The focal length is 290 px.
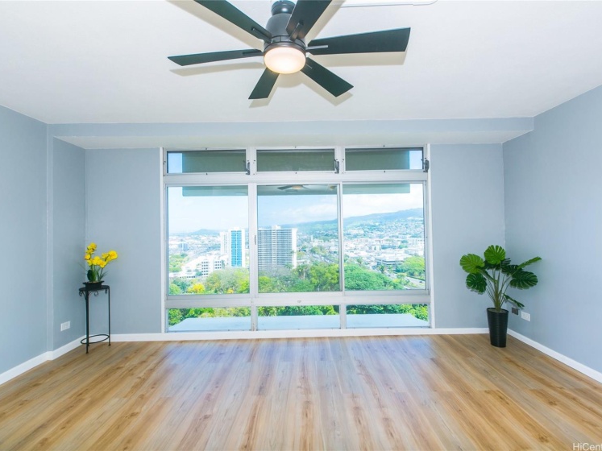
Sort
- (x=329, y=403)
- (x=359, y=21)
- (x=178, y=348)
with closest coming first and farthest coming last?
(x=359, y=21) < (x=329, y=403) < (x=178, y=348)

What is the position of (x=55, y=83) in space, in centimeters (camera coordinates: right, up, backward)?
(-211, 122, -249)

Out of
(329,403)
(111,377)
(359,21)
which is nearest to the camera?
(359,21)

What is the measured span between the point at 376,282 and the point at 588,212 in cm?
236

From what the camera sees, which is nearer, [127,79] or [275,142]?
[127,79]

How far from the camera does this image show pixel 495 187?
398 centimetres

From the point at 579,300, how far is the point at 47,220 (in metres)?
5.81

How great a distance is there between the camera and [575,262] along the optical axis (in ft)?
9.64

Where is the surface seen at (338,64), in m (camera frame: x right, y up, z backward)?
(0.30, 1.28, -2.31)

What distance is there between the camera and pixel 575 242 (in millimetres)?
2932

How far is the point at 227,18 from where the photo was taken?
1359mm

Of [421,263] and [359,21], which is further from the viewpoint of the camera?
[421,263]

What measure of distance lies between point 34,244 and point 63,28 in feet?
8.00

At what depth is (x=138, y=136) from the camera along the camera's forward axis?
3464mm

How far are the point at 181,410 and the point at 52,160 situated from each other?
3155mm

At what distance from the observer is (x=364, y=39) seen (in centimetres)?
150

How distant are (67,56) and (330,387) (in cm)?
342

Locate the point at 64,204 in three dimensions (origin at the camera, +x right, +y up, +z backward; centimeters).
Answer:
(-290, 25, -355)

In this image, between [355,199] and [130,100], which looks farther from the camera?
[355,199]

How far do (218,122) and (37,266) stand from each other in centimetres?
258

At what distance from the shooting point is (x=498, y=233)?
3.97 m

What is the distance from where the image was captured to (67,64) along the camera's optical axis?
87.5 inches

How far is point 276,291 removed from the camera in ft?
13.4
